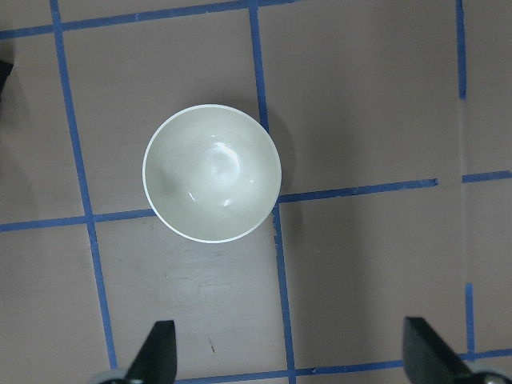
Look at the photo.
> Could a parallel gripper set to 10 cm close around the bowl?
No.
